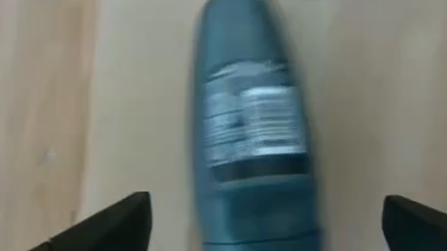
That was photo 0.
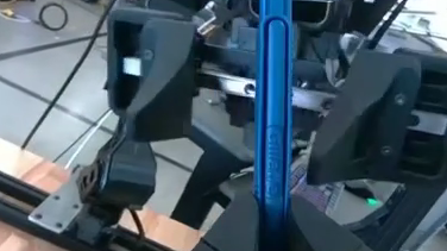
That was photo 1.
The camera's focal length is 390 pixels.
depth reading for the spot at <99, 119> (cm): 249
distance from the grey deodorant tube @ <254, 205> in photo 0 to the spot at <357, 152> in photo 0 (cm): 6
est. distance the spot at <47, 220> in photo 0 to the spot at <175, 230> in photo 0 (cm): 5
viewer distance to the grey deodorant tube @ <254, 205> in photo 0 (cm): 12
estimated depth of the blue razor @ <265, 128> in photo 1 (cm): 10
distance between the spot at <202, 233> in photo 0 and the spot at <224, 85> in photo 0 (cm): 5
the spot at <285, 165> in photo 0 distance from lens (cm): 12
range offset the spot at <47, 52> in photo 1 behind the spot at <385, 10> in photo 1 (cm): 295
